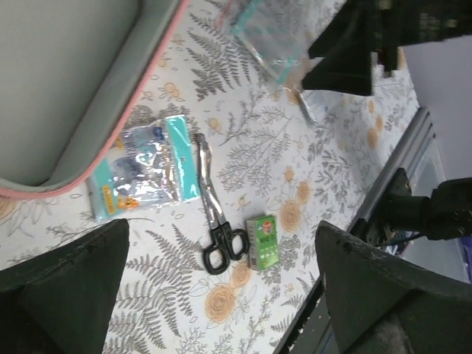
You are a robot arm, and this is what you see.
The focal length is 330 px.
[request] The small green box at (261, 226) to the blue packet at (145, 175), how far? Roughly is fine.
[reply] about 153 millimeters
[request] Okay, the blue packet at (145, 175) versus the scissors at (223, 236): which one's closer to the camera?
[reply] the blue packet
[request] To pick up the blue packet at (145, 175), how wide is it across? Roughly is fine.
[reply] about 67 millimeters
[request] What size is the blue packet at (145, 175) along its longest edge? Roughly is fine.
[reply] about 95 millimeters
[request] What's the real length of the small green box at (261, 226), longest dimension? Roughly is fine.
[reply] about 60 millimeters
